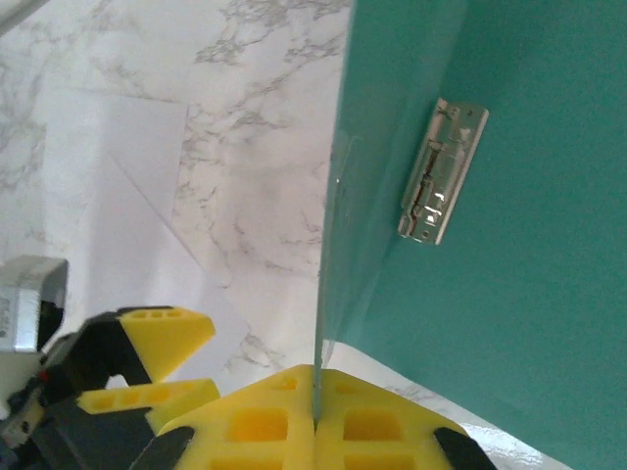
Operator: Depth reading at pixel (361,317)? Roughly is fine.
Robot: 31 centimetres.
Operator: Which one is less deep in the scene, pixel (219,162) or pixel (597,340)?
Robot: Pixel (597,340).
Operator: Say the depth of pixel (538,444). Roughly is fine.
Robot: 25 centimetres.
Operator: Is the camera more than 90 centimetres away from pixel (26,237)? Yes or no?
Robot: No.
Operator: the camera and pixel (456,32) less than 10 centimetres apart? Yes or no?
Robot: No.
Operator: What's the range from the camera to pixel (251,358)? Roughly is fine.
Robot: 38 centimetres.
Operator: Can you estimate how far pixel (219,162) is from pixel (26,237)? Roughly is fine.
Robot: 43 centimetres.
